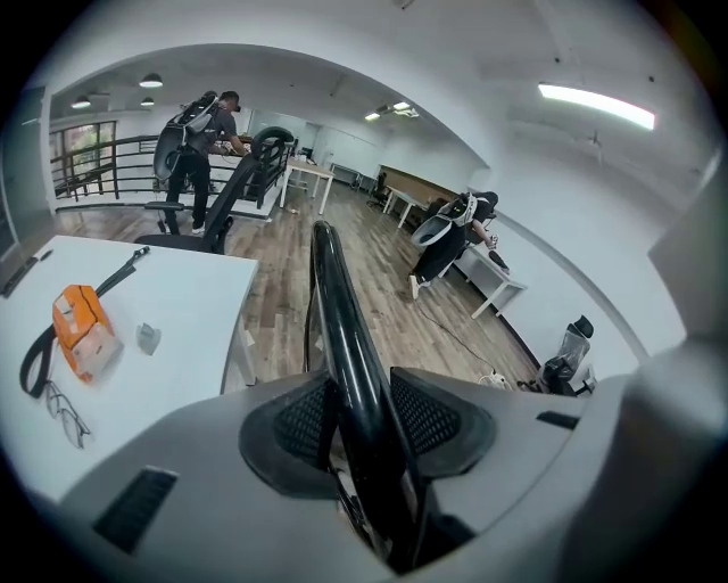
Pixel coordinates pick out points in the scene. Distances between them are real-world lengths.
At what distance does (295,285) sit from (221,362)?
1283 millimetres

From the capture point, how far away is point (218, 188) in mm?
1850

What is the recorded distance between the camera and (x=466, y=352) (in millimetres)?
1571

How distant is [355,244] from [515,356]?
2.842m

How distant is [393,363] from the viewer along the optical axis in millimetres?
1192

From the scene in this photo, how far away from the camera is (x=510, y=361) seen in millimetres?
1723

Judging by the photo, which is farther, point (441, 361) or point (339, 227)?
point (339, 227)

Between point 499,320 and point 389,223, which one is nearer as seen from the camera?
point 499,320

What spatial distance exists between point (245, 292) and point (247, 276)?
49 mm

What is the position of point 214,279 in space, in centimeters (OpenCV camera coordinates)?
(-31.6, -1.7, 29.5)

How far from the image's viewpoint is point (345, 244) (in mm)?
2359

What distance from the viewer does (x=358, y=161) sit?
5344 millimetres

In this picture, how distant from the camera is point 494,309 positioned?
8.639 ft

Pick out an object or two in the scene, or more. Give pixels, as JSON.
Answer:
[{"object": "glossy black frame tube", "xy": [337, 319]}]

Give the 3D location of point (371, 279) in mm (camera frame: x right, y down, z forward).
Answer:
(81, -92, 1932)

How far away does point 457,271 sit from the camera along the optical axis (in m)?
3.351

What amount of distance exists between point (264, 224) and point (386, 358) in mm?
2113

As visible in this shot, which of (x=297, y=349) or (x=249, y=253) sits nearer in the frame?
(x=297, y=349)
